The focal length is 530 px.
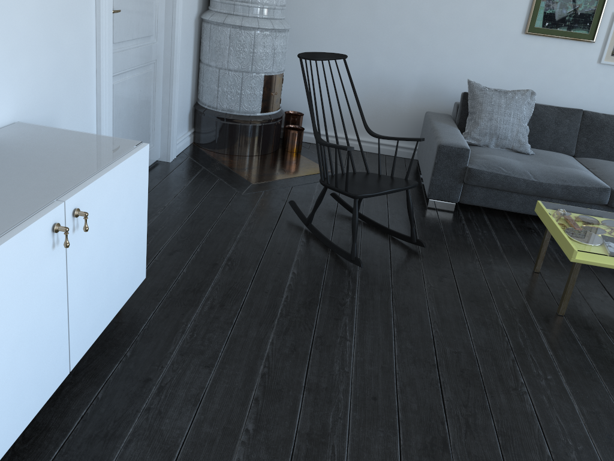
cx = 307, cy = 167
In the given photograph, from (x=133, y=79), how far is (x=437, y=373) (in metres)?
2.41

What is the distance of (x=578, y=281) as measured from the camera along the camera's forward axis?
300 cm

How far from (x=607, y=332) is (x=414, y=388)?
1168mm

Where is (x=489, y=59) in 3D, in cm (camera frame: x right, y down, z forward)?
(154, -91, 447)

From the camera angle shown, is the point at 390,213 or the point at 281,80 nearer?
the point at 390,213

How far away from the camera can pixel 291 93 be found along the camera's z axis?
4.77 meters

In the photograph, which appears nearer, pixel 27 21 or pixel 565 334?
pixel 27 21

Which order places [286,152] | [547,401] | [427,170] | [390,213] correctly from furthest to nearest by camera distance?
[286,152]
[427,170]
[390,213]
[547,401]

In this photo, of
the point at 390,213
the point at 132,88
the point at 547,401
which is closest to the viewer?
the point at 547,401

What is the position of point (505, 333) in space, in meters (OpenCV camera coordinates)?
(0.92, 0.77, 2.45)

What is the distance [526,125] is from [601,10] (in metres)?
1.17

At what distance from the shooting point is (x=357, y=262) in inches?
110

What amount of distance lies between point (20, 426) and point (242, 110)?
9.74ft

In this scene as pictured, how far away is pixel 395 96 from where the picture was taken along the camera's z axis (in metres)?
4.66

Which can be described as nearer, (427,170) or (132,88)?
(132,88)

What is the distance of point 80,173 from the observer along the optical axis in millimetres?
9409

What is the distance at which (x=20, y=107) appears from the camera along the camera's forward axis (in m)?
2.14

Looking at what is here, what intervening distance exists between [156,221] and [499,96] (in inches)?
104

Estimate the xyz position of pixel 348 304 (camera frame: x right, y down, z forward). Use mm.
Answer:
(195, 646, 2503)

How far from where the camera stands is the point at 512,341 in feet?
7.84

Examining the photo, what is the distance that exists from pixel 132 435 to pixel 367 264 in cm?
154

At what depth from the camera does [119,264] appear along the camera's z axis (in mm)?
1983

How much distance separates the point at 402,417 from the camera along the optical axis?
1.88m
